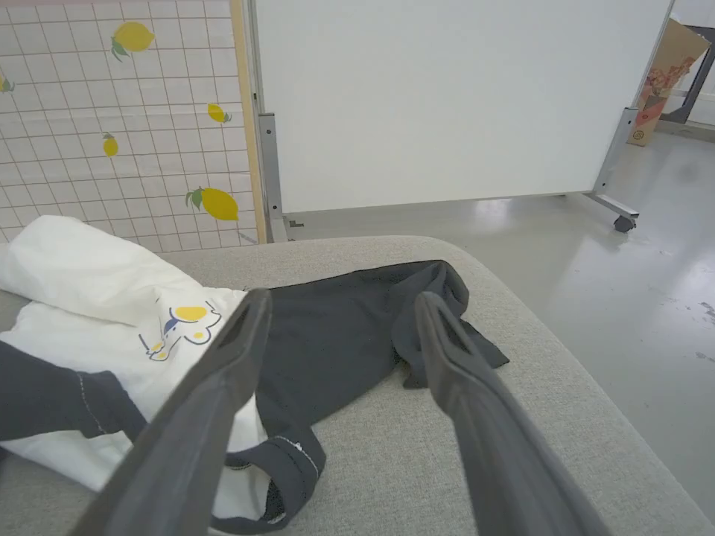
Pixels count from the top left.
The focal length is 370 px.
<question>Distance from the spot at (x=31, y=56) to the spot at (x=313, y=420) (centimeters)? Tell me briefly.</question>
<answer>Somewhere around 84 cm.</answer>
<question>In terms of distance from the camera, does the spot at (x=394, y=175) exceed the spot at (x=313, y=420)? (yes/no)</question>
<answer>Yes.</answer>
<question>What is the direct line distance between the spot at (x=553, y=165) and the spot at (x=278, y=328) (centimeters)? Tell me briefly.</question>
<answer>Best guess: 125 cm.</answer>
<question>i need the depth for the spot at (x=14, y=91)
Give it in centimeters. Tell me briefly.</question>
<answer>Around 63 cm.</answer>
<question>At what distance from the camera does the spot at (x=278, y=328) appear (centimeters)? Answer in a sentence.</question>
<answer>I'd say 31 cm.</answer>
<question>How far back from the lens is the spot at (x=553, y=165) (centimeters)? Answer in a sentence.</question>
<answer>It's 125 cm away.</answer>
